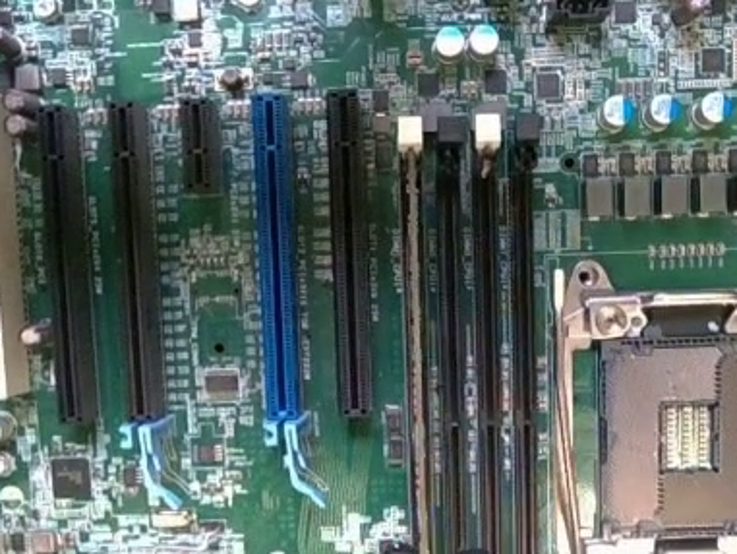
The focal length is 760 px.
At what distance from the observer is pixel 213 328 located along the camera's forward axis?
0.222 metres

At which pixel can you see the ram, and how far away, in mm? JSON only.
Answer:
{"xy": [418, 369], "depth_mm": 217}

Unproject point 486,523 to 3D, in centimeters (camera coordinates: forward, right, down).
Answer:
(21.5, 3.4, 7.2)

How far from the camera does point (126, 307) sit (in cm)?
21.8

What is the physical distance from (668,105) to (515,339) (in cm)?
7.5

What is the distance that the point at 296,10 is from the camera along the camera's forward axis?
0.732 ft

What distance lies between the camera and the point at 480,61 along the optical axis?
8.61 inches

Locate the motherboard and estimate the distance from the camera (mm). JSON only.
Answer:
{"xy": [219, 272], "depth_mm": 223}

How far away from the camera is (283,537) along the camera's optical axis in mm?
220

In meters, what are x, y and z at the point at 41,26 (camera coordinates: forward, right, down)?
(0.226, -0.094, -0.071)

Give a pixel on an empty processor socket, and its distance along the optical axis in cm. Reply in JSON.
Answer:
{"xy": [689, 417], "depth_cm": 21.4}

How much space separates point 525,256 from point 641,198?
3.5 cm

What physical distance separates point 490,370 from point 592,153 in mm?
67

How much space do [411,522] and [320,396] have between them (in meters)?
0.046

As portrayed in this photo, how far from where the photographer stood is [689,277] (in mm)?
216

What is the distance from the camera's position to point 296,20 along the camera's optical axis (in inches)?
8.78

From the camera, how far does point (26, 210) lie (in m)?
0.224
